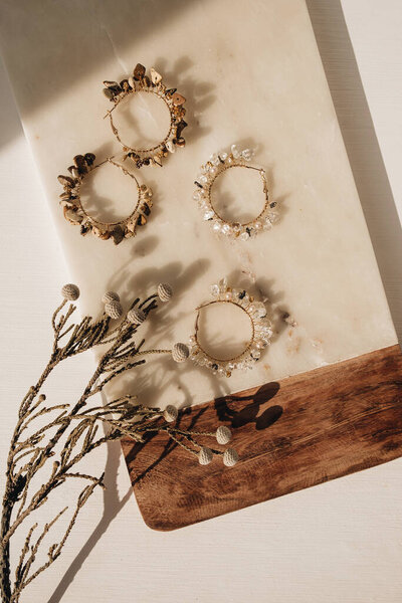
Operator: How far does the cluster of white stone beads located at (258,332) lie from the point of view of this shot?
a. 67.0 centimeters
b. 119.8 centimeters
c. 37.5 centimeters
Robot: c
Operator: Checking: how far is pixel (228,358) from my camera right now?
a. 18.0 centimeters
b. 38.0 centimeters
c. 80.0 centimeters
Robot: b
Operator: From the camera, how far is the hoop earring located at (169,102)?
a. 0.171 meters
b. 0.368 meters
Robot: b
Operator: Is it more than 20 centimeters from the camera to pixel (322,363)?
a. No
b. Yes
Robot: b
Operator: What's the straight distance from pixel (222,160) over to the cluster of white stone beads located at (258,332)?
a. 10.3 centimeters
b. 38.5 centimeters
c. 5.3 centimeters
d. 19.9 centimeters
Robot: a
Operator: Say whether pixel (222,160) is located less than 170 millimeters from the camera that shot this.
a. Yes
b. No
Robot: b
